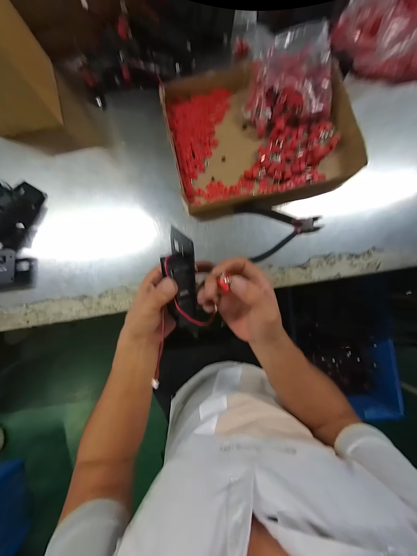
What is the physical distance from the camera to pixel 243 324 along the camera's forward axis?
0.854 feet

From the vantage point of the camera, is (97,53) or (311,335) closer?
(97,53)

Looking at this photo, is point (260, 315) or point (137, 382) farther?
point (137, 382)

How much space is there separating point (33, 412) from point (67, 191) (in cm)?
146.0

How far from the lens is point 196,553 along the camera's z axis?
15.5 centimetres

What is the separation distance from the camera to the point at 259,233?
34.4cm

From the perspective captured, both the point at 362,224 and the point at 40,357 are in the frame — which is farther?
the point at 40,357

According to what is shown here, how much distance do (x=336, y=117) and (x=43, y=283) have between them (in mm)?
589

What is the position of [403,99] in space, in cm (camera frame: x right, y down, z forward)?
(39.5, -36.0, 39.8)

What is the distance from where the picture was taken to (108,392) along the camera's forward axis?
0.29 m

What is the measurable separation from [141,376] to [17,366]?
54.44 inches

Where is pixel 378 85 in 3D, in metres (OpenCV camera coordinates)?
(0.331, -0.375, 0.383)

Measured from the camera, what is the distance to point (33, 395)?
1172mm

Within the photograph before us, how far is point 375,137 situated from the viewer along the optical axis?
438 millimetres

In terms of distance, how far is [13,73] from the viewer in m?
0.28

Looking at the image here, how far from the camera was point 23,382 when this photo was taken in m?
1.16

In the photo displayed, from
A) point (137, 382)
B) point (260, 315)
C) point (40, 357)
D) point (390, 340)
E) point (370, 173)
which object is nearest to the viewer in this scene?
point (260, 315)

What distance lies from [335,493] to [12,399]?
1.63 metres

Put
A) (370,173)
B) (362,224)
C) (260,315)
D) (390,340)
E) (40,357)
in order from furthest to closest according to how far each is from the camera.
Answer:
1. (40,357)
2. (390,340)
3. (370,173)
4. (362,224)
5. (260,315)

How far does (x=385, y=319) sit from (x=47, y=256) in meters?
1.11

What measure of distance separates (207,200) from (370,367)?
1.02m

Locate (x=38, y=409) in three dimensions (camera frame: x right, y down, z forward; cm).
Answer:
(-101.4, 78.5, 117.1)

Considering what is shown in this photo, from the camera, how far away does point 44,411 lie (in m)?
1.18
